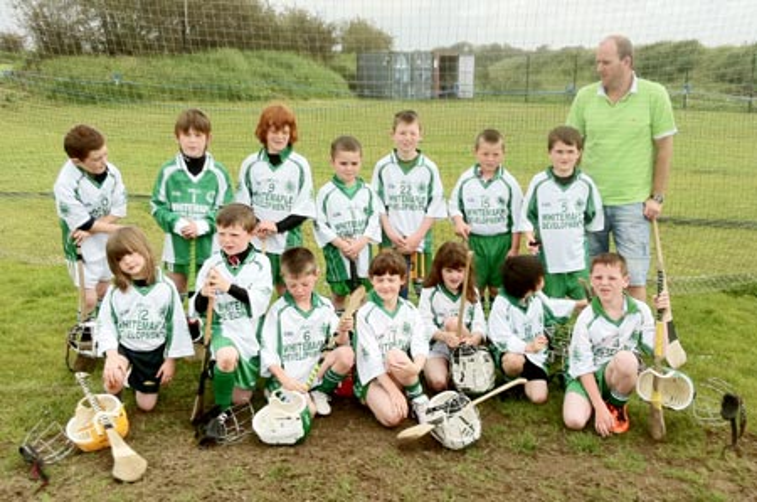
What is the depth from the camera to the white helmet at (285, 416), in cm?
370.5
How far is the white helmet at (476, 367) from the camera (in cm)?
419.9
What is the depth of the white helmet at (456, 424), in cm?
372.5
